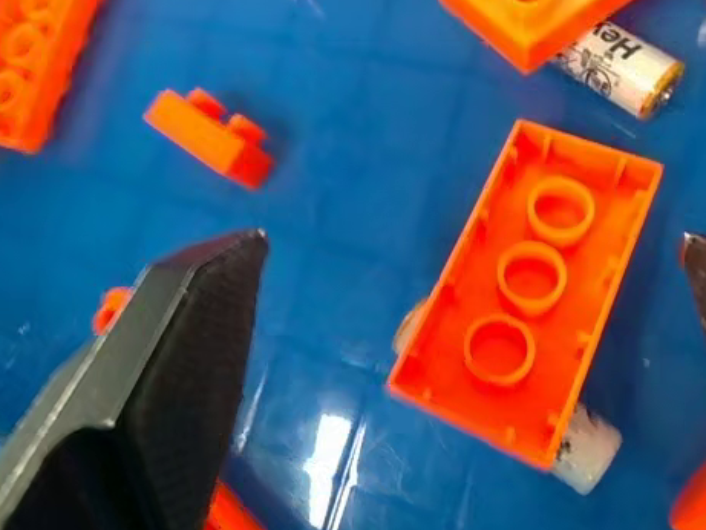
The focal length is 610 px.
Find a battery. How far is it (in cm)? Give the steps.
Pixel: (616, 63)
Edges: (578, 40), (670, 97)
Size in the image = √((670 − 578)² + (97 − 40)²) = 108 px
Actual size ≈ 2.4 cm
Distance from the camera = focal length × actual size ÷ size in the image = 610 × 2.4 ÷ 108 = 13.6 cm
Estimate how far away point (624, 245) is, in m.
0.12
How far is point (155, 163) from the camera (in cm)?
17.7
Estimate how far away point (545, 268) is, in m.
0.12
